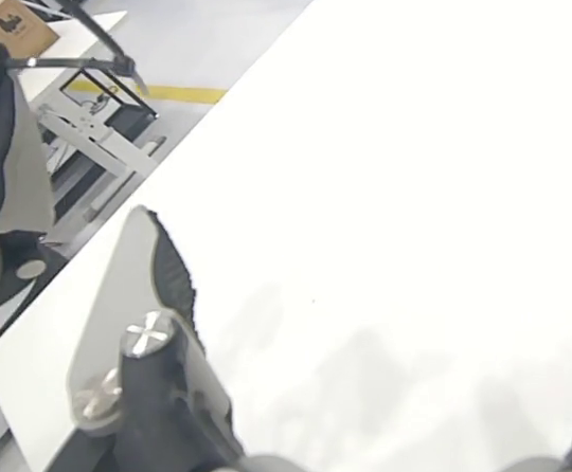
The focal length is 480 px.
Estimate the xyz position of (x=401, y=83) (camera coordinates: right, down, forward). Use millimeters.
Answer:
(103, -138, 405)

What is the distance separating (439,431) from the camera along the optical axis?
24.1cm

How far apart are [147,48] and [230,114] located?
2971 mm

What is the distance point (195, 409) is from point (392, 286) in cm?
23.3

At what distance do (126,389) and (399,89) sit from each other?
369mm

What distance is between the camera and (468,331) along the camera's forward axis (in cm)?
25.4

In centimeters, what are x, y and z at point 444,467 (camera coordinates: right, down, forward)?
(7.8, 11.2, 23.1)

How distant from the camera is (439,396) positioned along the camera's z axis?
0.820 ft

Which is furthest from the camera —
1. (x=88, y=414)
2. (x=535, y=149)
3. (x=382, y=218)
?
(x=382, y=218)

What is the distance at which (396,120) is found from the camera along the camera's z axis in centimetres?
38.2

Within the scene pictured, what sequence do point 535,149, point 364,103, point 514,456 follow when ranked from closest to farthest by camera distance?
point 514,456 < point 535,149 < point 364,103

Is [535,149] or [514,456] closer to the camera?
[514,456]

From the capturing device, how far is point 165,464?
80 millimetres

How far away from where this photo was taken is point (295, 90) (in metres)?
0.51

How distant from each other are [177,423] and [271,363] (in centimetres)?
26.3

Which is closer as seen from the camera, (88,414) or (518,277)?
(88,414)

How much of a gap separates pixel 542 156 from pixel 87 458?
0.28 meters

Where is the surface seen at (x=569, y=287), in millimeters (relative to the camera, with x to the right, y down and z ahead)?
(148, 30, 224)

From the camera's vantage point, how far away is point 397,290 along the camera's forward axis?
30.1 cm

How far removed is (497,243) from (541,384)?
86 mm

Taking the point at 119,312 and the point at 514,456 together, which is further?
the point at 514,456

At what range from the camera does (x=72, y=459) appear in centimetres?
9.5

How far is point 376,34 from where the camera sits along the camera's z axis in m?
0.48
